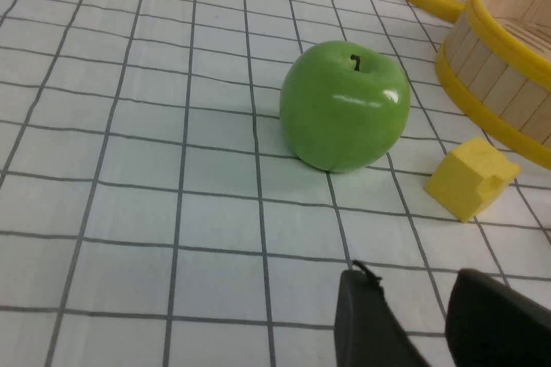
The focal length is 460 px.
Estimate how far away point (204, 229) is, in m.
0.256
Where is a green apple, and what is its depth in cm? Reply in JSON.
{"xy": [344, 105], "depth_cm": 26.3}
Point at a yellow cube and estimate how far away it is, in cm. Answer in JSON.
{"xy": [471, 177], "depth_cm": 28.6}
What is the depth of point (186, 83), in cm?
34.7
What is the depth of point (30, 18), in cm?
36.3
